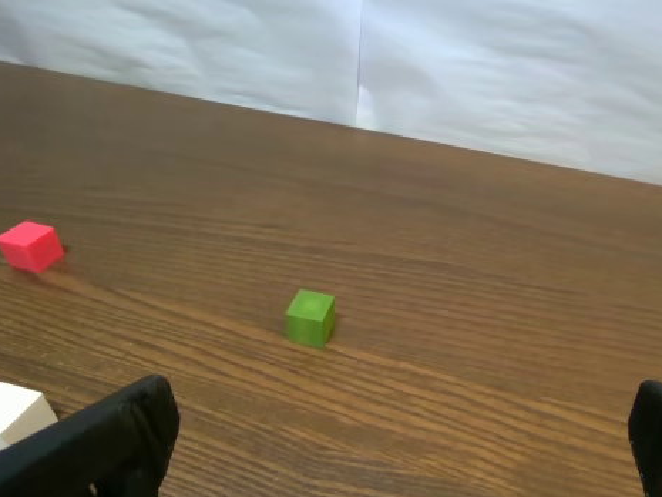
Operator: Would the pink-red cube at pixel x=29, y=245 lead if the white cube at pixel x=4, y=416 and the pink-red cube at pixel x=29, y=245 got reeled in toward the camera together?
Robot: no
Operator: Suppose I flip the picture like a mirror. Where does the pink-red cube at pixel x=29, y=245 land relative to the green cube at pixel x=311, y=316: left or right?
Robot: right
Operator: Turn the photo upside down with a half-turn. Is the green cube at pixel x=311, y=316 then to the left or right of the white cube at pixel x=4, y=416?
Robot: left
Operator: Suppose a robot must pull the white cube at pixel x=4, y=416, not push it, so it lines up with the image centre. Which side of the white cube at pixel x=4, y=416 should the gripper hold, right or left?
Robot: right
